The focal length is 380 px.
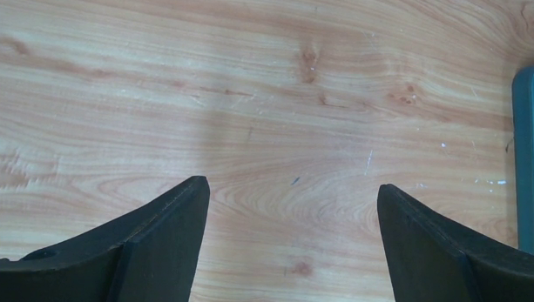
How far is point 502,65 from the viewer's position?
1.048 feet

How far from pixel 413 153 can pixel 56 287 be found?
30.4 cm

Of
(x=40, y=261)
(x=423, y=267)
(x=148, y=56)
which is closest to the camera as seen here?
(x=40, y=261)

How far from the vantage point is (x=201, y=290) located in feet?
1.008

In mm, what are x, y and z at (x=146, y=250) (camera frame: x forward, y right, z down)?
(90, -28, 23)

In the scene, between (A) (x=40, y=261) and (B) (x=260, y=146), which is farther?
(B) (x=260, y=146)

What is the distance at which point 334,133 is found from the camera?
30.8cm

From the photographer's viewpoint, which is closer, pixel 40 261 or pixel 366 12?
pixel 40 261

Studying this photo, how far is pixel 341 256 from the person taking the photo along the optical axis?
1.045ft

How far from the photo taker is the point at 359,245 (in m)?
0.319

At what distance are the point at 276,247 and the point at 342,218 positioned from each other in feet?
0.198

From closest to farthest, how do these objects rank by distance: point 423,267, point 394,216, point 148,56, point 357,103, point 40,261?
point 40,261 < point 423,267 < point 394,216 < point 148,56 < point 357,103

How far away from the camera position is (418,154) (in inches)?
12.52

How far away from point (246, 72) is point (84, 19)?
122mm

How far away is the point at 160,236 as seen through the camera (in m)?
0.099

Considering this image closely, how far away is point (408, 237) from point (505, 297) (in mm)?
50

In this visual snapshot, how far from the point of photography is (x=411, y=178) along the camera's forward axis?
319 millimetres

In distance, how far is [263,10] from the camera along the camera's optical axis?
29.2 centimetres

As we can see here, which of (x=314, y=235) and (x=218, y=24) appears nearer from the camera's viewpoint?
(x=218, y=24)

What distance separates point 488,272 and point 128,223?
8.1 cm

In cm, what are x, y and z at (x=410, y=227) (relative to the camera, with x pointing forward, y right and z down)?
(10.3, 4.0, 2.1)

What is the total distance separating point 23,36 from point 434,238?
302mm

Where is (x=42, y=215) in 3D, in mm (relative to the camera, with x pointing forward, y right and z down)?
(288, -164, 47)
